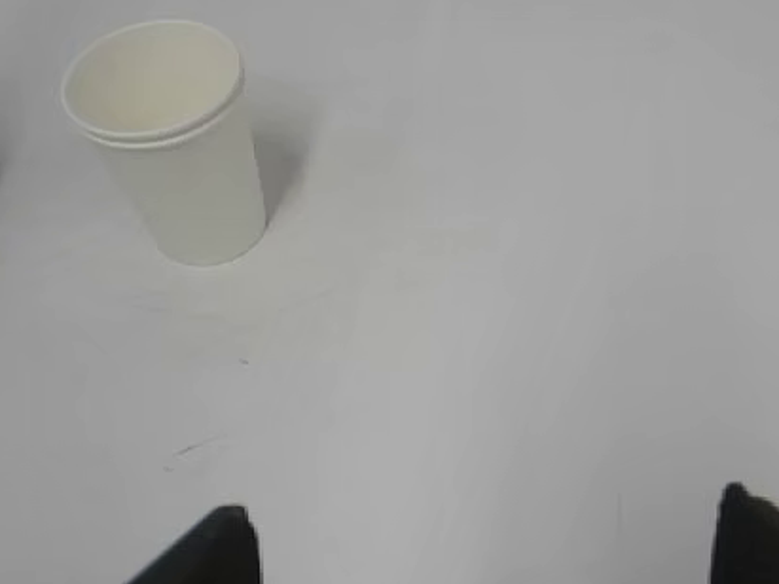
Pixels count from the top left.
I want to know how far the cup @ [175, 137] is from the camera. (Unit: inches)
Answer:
Approx. 14.3 in.
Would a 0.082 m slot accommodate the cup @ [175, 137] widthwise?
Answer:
Yes.
